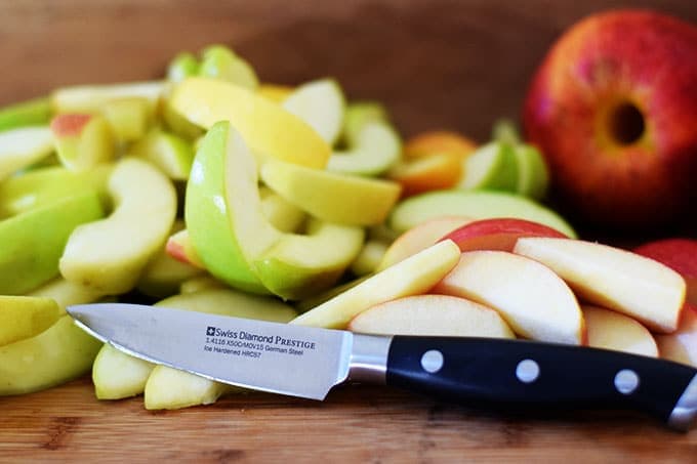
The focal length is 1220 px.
1. Tell me how far into the scene the yellow apple slice at (612, 279) sits, measured from the camera. Use a full sentence.
Looking through the camera, the yellow apple slice at (612, 279) is about 15.4 inches away.
2. Find the distance between the red apple slice at (431, 318) and the camera. Use a full sentence.
Relative to the camera, the red apple slice at (431, 318) sits at a depth of 15.5 inches.
3. Compare the depth of the black knife handle at (542, 376) and the green apple slice at (473, 208); which is closer to the camera? Use a full sentence.
Between the green apple slice at (473, 208) and the black knife handle at (542, 376), the nearer to the camera turns out to be the black knife handle.
4. How far does the camera sit from the point at (281, 6)? Use a full sentence.
Relative to the camera, the point at (281, 6) sits at a depth of 24.6 inches.
